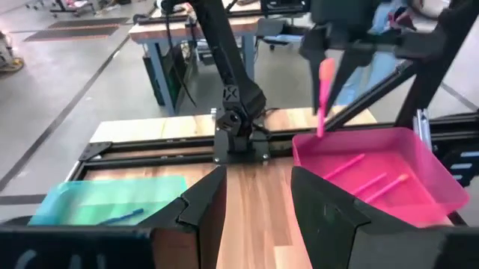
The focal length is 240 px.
Query: The blue pen closer than 800 mm to the fingertips? Write 1 for yes and 0 for no.
Result: 1
